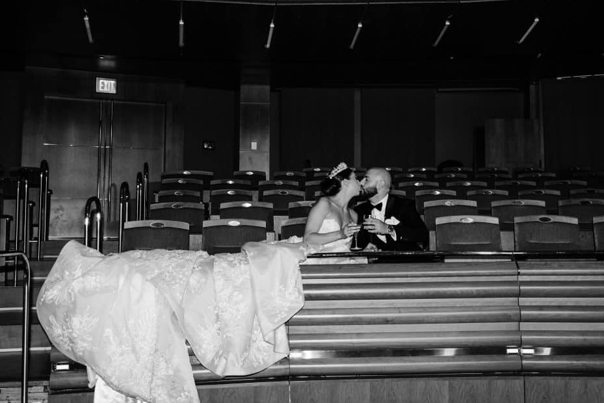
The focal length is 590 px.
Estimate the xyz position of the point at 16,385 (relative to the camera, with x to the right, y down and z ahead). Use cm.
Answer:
(-147, 95, 305)

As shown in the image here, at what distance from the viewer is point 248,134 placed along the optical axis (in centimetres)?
1228

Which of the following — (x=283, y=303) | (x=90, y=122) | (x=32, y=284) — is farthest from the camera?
(x=90, y=122)

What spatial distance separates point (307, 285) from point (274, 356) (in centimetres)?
35

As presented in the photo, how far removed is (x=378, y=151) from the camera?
13600mm

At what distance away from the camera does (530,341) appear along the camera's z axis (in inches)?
106

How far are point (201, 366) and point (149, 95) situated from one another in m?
9.97

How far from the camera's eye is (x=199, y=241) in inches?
222

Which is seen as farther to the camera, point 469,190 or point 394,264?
point 469,190

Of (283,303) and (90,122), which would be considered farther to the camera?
(90,122)

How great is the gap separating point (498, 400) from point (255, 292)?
3.93 ft

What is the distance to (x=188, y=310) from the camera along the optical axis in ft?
8.52

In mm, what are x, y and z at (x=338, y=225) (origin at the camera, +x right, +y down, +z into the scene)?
(268, 174, 4320)

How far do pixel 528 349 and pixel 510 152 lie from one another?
413 inches

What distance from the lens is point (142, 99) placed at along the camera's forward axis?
11765 mm

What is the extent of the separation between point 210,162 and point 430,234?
26.4 ft

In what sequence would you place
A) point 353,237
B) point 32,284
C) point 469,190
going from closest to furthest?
point 32,284, point 353,237, point 469,190

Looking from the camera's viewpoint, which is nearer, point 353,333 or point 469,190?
point 353,333

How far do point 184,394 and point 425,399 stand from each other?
1.07 m

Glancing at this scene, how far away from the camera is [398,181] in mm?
8790

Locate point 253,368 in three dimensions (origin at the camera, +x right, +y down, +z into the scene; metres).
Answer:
(-0.21, 0.74, 2.62)

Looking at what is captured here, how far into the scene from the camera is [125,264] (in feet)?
8.69

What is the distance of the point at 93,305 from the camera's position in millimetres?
2556
